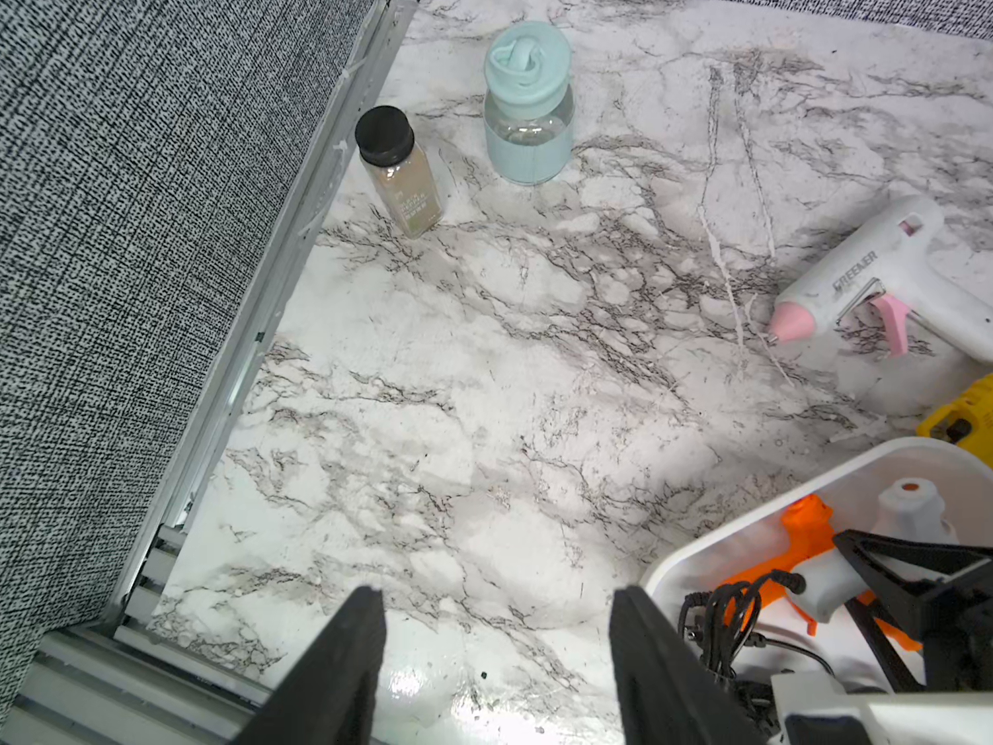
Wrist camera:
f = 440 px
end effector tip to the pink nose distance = 35 centimetres
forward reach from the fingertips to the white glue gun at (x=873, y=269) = 27 centimetres
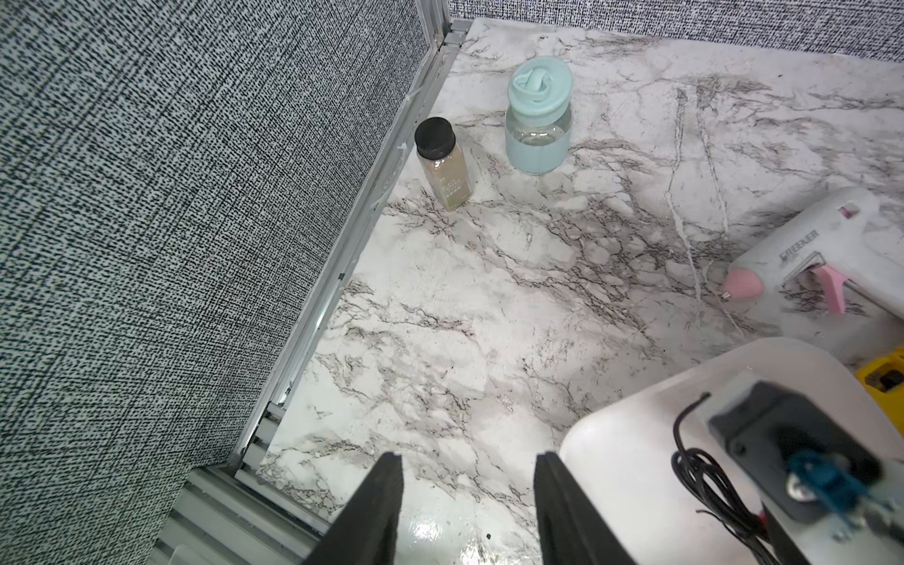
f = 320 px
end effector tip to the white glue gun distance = 41 centimetres
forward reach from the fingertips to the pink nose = 22 centimetres
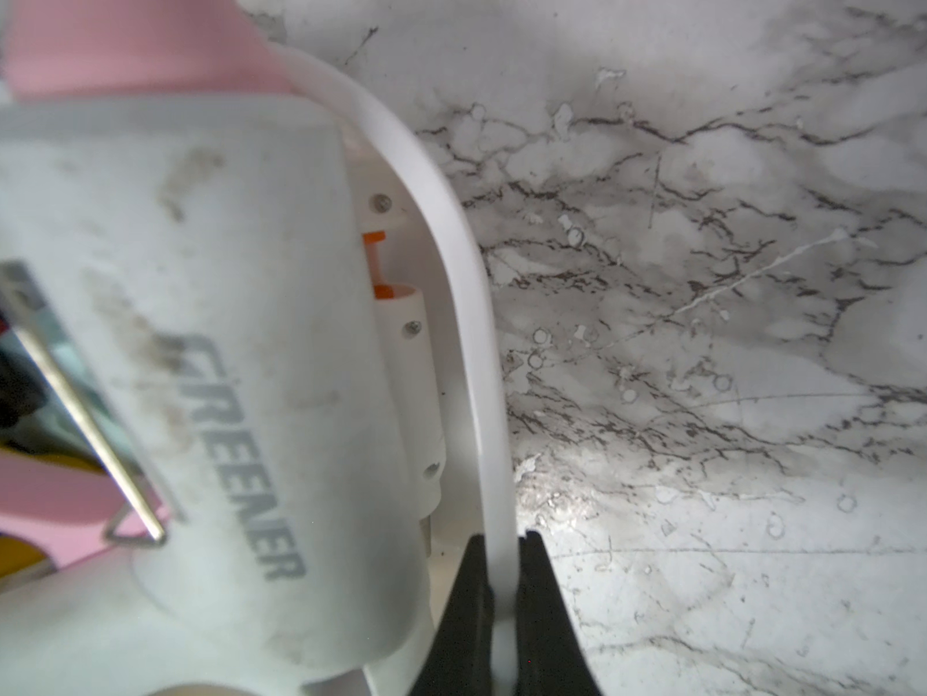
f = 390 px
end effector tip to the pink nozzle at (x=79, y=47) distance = 11 centimetres
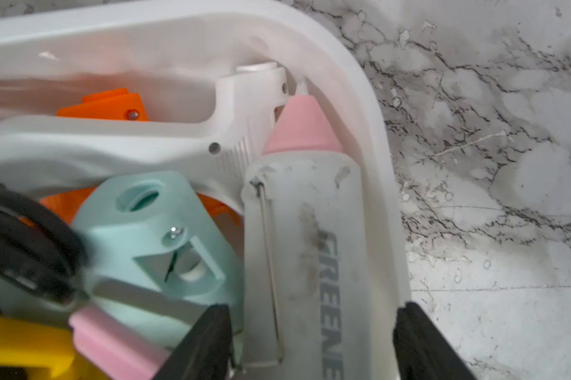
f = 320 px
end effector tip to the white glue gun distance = 10 centimetres
